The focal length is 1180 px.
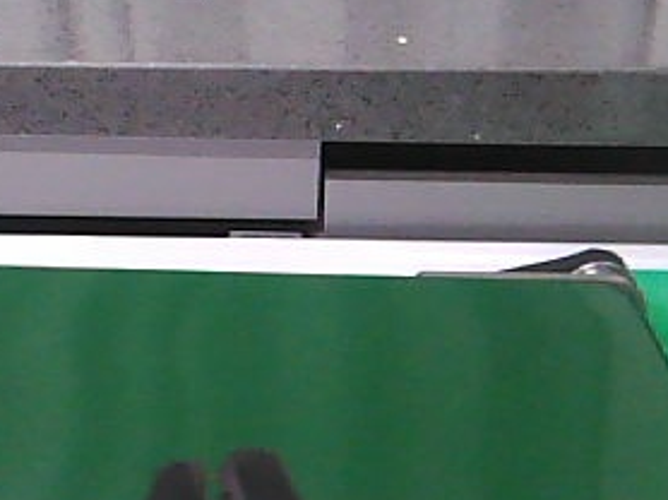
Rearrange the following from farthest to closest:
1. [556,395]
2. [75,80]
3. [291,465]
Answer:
[75,80]
[556,395]
[291,465]

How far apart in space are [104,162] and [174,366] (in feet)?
0.851

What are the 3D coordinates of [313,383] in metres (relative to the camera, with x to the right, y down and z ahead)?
(-0.006, 0.041, 0.369)

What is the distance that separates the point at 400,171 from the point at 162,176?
127 millimetres

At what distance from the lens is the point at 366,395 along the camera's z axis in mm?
364

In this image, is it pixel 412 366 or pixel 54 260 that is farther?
pixel 54 260

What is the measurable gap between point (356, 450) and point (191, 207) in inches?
12.24

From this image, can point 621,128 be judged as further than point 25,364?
Yes

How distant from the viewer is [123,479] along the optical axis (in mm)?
321

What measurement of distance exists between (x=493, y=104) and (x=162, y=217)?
182 mm

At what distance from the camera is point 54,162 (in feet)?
2.001

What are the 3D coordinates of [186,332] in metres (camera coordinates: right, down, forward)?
(-0.049, 0.028, 0.394)

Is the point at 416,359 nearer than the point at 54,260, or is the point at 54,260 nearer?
the point at 416,359

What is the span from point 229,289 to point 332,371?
64 millimetres

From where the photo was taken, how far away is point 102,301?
0.411 metres

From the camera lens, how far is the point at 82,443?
1.099 ft

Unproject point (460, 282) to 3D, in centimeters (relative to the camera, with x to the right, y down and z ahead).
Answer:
(4.5, 1.2, 43.4)

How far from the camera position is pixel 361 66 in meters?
0.587

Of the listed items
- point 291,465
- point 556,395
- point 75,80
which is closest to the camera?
point 291,465

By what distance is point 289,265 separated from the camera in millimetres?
596

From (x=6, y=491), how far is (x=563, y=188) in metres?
0.389

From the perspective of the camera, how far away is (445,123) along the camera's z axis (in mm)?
596

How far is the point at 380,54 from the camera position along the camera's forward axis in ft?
1.982
